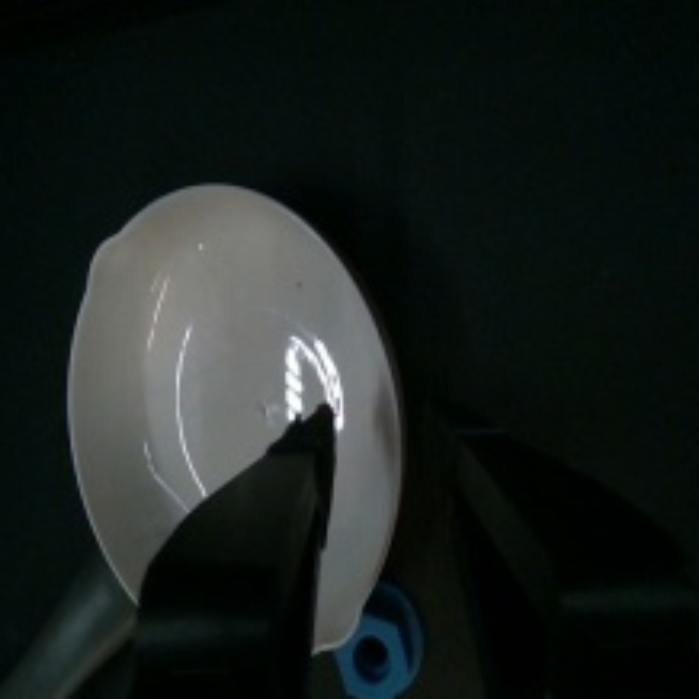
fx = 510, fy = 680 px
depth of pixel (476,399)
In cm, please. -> 18.1
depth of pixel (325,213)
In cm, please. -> 19.0
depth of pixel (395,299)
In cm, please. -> 18.5
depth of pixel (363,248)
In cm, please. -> 18.7
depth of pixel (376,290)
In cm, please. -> 18.7
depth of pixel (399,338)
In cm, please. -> 18.6
